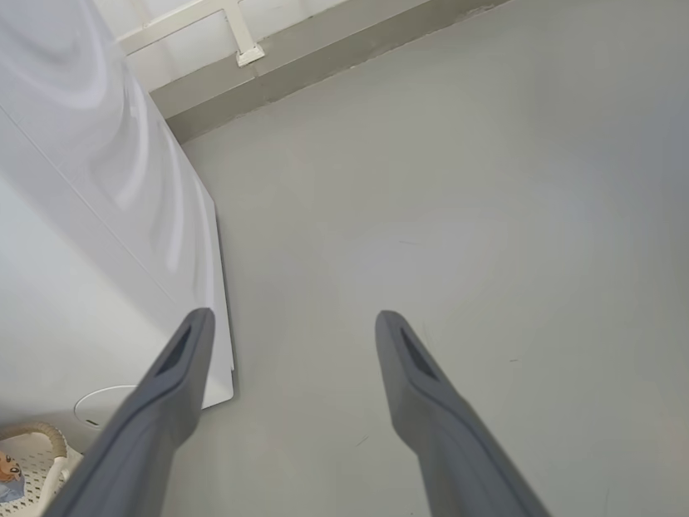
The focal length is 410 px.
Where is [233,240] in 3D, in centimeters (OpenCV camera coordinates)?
(-16.1, -2.7, 58.1)

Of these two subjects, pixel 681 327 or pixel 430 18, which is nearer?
pixel 681 327

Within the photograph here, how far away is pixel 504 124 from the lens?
0.58 m

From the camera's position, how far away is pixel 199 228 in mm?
505

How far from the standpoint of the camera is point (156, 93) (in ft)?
2.72

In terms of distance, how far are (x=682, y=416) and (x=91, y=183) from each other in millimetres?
472

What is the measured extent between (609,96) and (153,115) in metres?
0.57

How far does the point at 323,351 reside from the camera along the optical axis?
44.1cm

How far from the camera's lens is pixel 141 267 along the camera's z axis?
313 mm

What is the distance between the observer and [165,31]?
73.5cm

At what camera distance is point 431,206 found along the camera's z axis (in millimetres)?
526

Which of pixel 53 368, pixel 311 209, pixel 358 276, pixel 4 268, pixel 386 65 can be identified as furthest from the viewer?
pixel 386 65

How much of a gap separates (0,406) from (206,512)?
21.4 centimetres

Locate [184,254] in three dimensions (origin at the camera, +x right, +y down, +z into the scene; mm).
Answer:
(-170, -4, 418)

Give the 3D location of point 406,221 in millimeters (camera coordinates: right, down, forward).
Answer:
(75, -46, 520)

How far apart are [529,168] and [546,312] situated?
0.20 metres

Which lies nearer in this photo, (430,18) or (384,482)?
(384,482)

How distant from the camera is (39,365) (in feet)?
0.99

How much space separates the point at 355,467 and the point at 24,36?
16.91 inches

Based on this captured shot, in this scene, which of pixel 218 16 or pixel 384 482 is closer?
pixel 384 482

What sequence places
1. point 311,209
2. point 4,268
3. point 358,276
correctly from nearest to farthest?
point 4,268
point 358,276
point 311,209

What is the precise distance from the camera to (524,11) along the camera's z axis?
73.6cm

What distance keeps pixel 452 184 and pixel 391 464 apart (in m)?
0.34
